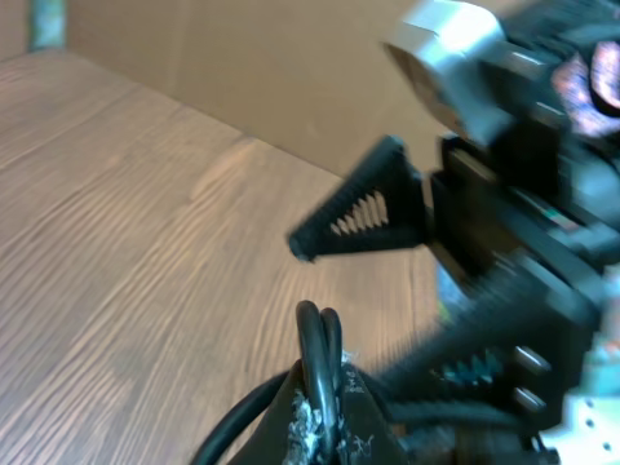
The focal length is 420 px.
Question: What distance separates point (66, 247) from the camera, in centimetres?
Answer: 49.1 centimetres

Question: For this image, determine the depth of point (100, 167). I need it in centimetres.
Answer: 60.7 centimetres

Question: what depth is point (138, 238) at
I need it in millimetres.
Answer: 540 millimetres

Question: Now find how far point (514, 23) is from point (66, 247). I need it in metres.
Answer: 0.507 metres

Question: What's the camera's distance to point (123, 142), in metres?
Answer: 0.664 metres

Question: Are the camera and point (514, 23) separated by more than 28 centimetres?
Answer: no

